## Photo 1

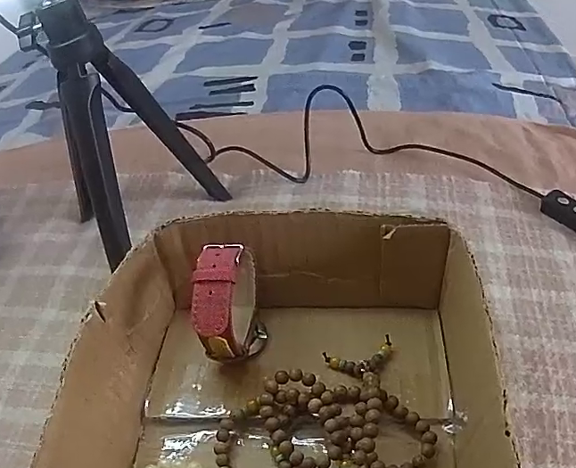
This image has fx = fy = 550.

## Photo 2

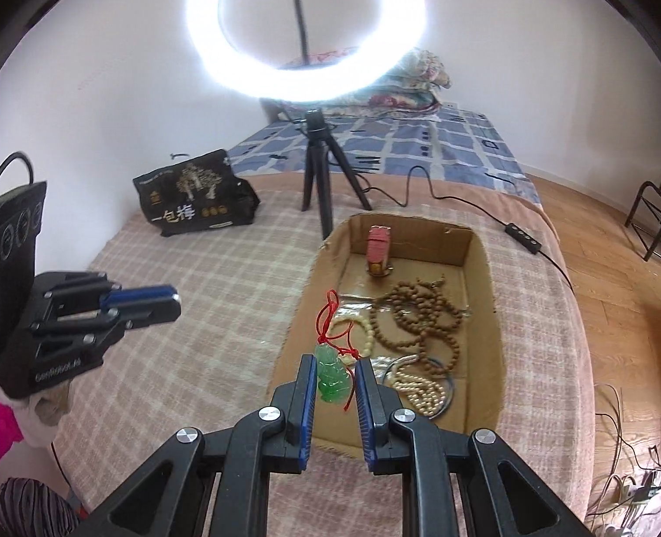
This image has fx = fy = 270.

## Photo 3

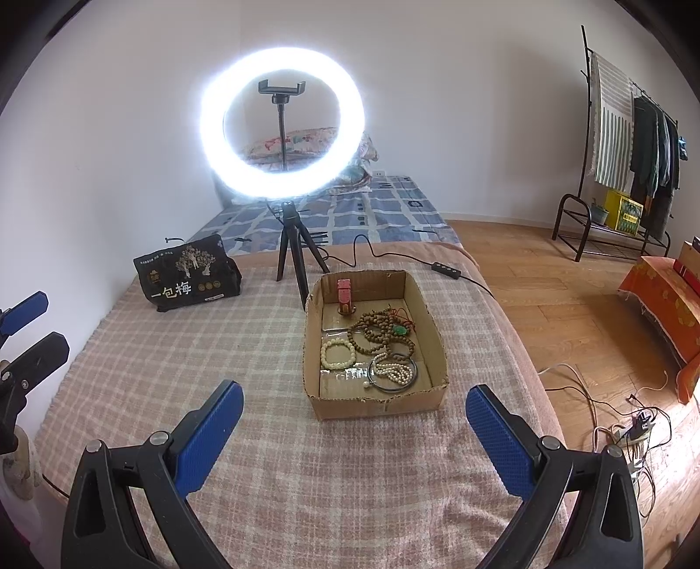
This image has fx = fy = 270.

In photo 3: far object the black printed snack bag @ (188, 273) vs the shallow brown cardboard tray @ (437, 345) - the black printed snack bag
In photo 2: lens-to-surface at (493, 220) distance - 40 centimeters
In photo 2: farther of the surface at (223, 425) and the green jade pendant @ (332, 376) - the surface at (223, 425)
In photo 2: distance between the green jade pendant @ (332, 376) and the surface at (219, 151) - 38 centimeters
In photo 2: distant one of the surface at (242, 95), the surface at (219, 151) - the surface at (242, 95)
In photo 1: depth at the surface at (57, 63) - 29 centimeters
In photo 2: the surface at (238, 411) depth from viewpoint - 23 centimeters
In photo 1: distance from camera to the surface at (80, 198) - 41 centimeters
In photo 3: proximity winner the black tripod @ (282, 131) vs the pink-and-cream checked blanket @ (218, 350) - the black tripod
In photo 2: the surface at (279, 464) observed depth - 6 centimeters
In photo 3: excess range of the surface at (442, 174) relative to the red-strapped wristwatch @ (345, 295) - 112 centimeters
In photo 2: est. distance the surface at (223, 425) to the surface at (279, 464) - 21 centimeters
